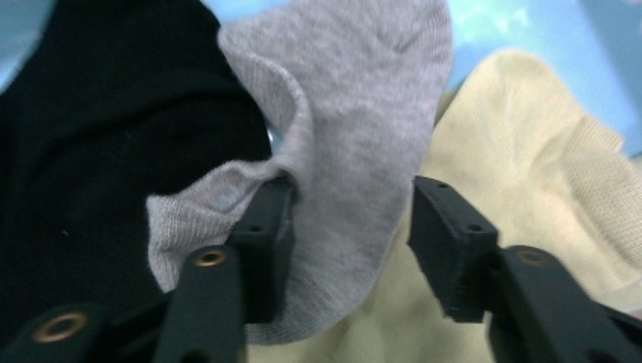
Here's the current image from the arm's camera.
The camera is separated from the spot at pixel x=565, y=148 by 13 cm.
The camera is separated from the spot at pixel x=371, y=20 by 10 cm.
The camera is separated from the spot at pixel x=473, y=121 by 12 cm.
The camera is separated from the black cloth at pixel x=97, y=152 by 10 cm.
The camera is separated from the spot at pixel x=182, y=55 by 11 cm.
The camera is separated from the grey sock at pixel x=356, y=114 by 9 cm.
